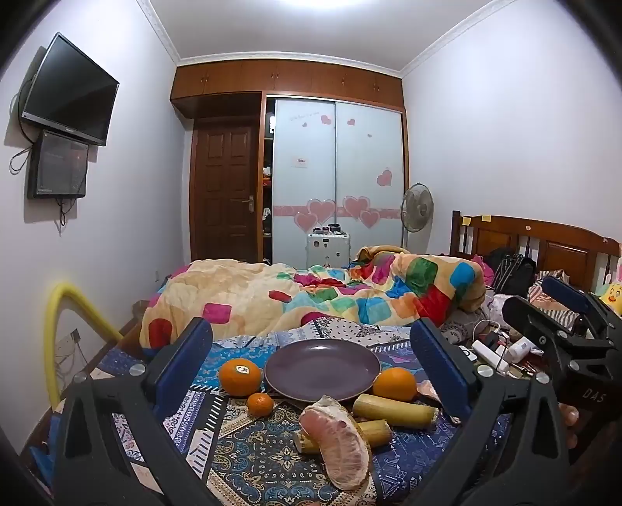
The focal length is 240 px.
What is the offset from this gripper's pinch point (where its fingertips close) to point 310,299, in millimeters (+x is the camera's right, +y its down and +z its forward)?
(-5, 124, 653)

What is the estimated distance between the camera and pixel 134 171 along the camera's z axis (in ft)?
4.64

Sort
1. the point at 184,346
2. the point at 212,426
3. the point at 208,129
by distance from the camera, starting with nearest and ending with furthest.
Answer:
the point at 184,346 < the point at 212,426 < the point at 208,129

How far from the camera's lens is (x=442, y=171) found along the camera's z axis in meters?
1.78

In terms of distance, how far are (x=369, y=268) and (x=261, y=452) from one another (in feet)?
3.68

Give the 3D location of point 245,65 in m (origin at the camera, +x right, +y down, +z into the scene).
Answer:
(-0.689, -1.909, 1.844)

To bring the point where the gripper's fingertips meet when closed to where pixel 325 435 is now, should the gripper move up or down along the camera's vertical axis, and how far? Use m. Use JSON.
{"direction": "down", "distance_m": 0.157}

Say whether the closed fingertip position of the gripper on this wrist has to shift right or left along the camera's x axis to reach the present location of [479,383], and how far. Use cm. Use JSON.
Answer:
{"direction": "right", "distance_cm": 5.8}

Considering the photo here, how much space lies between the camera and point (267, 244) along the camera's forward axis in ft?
7.59

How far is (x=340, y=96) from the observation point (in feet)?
6.76

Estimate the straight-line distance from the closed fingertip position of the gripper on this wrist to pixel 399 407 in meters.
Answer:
0.23

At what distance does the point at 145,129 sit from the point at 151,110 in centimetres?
22.2

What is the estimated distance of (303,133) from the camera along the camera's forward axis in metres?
2.13

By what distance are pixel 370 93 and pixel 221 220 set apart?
223.2 cm

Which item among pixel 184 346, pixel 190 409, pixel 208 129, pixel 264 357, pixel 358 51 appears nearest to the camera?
pixel 184 346

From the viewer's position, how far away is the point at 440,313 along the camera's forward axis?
700mm

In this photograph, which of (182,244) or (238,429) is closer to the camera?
(238,429)

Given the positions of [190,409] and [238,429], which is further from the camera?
[190,409]

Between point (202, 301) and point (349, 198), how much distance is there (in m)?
1.86

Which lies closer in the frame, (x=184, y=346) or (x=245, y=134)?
(x=184, y=346)

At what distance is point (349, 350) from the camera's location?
0.42 m

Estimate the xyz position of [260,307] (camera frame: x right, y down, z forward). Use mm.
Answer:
(-159, 174, 716)

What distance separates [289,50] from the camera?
5.925ft

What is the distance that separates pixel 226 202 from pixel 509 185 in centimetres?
275.5

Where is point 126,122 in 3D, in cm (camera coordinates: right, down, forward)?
(-135.0, -93.5, 115.0)

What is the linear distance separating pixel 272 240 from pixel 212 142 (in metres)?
1.50

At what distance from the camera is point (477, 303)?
0.77 meters
